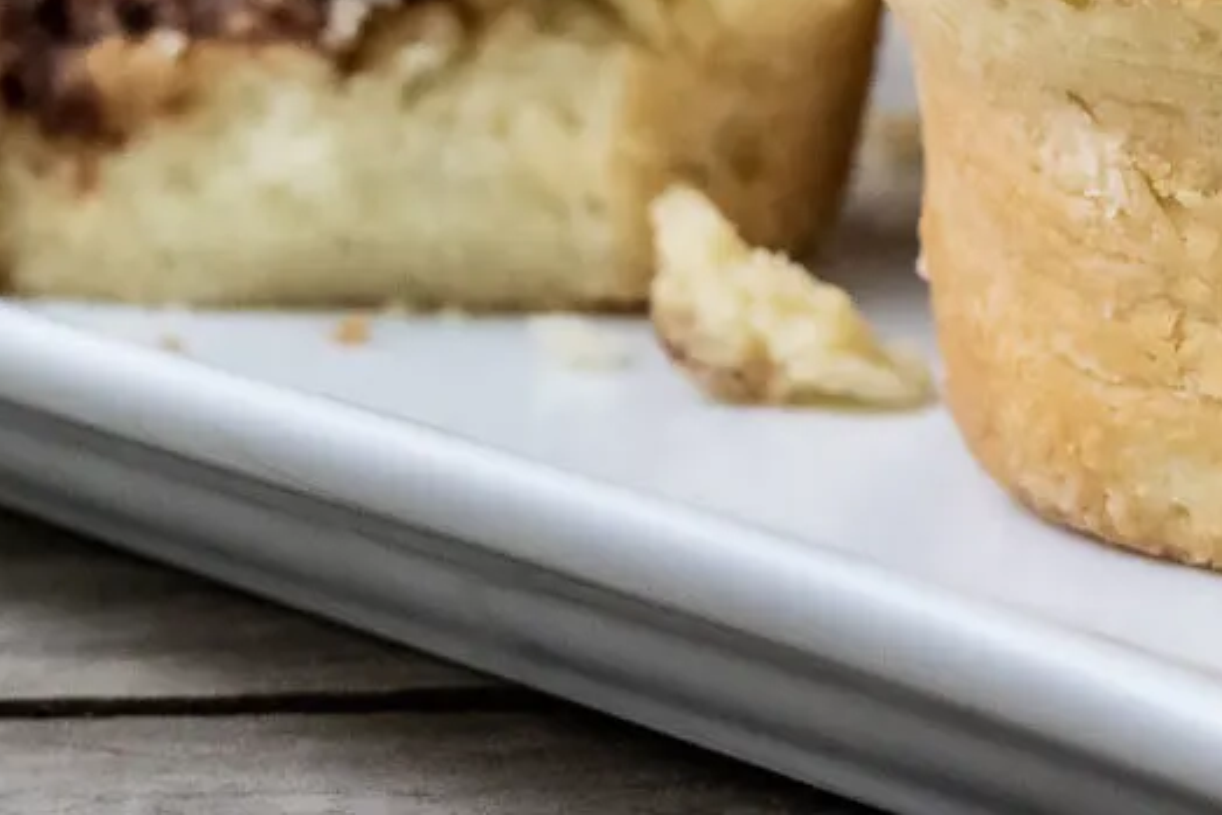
width across the pastry crumb at 762,321 ... 1 centimetre
the pastry crumb at 762,321 camera depth ... 31 centimetres
the pastry crumb at 762,321 maximum length ... 2 centimetres
